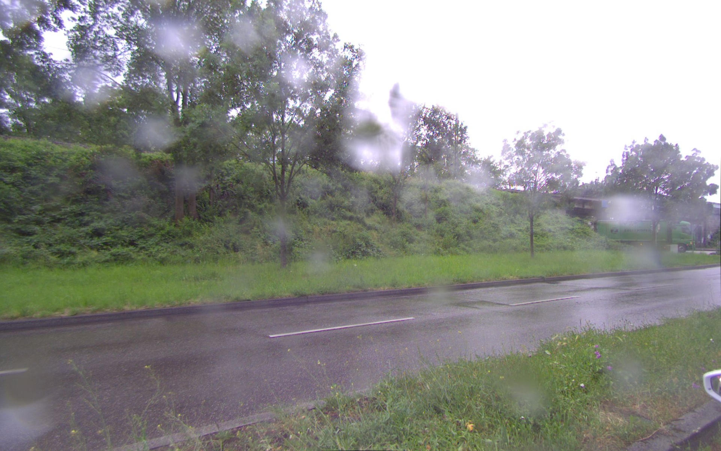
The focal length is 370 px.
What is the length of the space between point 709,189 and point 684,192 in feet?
13.9

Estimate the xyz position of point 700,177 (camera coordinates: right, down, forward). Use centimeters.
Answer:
(2422, -350, 2651)

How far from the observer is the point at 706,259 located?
24224 millimetres

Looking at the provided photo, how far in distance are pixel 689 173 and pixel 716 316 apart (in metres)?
27.6

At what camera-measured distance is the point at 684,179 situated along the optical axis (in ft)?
97.5

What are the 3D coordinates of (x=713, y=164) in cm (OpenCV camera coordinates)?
(2475, -435, 2610)

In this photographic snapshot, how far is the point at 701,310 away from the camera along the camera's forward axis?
6.40m

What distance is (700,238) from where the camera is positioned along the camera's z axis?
67479mm

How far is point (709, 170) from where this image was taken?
26322mm

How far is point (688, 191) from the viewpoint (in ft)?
85.9

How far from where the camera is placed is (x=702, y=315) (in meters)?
5.95

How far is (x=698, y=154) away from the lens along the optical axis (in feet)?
85.3

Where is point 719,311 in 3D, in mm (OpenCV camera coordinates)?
(5634, 1264, 5844)

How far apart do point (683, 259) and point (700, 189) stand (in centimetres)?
649

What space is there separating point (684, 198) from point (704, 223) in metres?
58.2

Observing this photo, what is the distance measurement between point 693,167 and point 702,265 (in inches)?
310

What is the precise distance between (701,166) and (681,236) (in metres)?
23.0

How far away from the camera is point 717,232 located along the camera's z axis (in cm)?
6796
